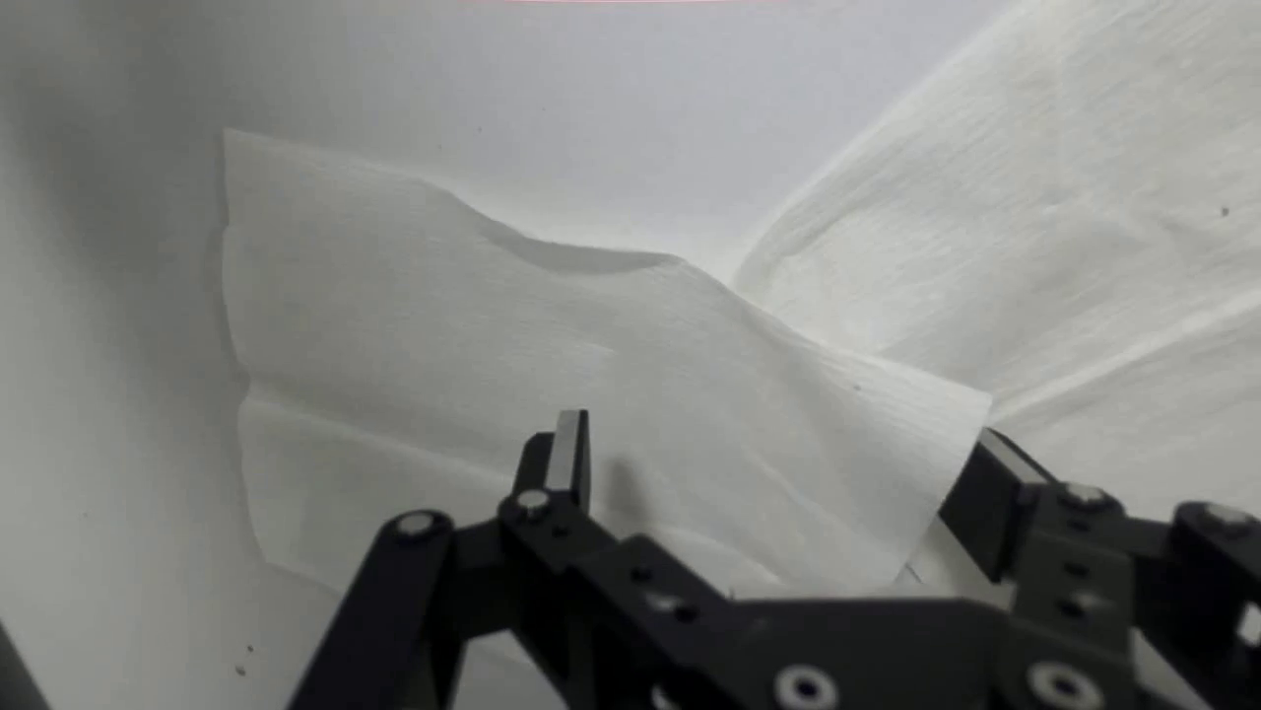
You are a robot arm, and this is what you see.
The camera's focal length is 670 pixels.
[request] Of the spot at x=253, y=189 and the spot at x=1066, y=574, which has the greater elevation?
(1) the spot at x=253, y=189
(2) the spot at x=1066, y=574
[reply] (2)
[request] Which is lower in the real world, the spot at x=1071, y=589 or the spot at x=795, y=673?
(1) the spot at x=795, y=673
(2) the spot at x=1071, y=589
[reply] (2)
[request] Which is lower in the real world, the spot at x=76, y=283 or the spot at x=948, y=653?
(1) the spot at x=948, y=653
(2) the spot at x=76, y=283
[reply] (2)
